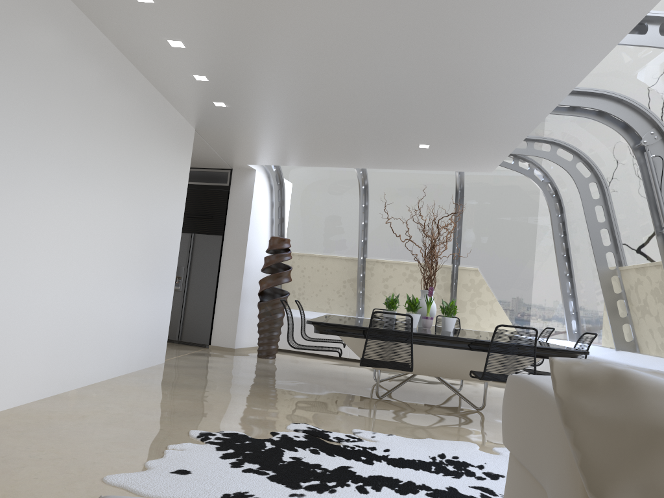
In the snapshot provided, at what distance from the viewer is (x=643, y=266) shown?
6.38 m

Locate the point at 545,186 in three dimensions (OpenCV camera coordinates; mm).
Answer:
(3135, -918, 8437)

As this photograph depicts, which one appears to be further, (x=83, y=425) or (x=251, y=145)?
(x=251, y=145)

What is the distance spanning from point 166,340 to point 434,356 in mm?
3318

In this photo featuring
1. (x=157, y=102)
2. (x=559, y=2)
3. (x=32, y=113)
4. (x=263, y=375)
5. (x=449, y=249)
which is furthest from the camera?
(x=449, y=249)

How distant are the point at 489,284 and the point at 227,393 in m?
5.26

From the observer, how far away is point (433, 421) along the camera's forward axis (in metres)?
5.07

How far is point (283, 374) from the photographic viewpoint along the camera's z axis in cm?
704

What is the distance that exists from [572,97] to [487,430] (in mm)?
3283

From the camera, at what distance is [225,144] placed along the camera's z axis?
7788 millimetres

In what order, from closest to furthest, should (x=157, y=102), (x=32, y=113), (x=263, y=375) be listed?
(x=32, y=113)
(x=157, y=102)
(x=263, y=375)

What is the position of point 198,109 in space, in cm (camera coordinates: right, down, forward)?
(-148, -155, 637)

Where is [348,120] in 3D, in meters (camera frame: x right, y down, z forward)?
(0.18, -1.39, 6.20)

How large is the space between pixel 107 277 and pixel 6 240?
1.53 m

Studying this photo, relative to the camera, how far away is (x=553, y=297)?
8.94 meters

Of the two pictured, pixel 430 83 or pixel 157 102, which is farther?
pixel 157 102

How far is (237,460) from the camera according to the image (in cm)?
324

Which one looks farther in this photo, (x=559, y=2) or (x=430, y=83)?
(x=430, y=83)

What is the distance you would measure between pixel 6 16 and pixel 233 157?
505 centimetres

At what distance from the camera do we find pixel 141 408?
4.32m

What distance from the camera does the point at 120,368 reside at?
5.68 metres

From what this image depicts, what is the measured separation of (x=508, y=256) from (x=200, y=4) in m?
6.51

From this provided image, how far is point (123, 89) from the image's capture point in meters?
5.12
